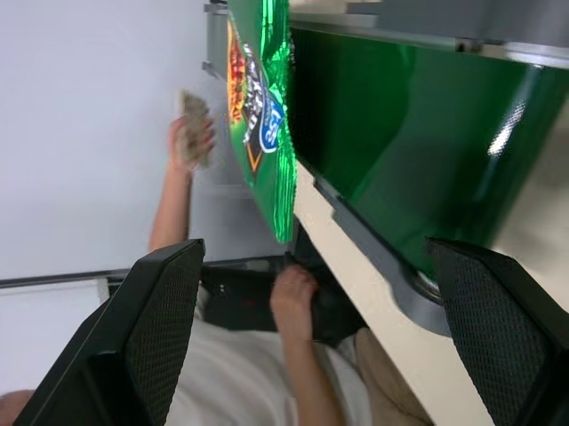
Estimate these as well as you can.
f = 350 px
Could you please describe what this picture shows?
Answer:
A tilted view from a gripper shows a shiny green packet with colourful printing beside a glossy green panel, with a person in a light-coloured shirt in the background.
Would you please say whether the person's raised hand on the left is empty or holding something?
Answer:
The raised hand is holding a beige, bumpy-looking item.
please estimate depth for point (x=453, y=296)
Use centimetres.
Answer:
The camera is 8.8 cm from point (x=453, y=296).
Which is the more faraway one, point (x=409, y=304) or the bag near (x=263, y=106)?
Answer:
I think the bag near (x=263, y=106).
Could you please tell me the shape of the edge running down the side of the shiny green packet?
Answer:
Straight and finely ridged
